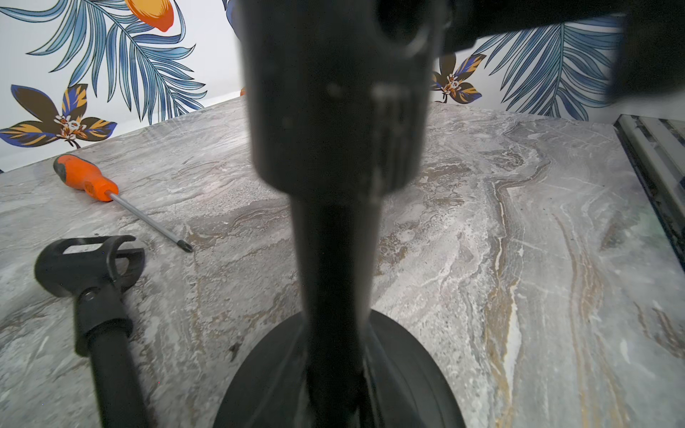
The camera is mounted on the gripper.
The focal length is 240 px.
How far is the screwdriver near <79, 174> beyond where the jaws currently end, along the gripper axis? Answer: 19 centimetres.
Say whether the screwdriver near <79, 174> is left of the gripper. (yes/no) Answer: Yes.
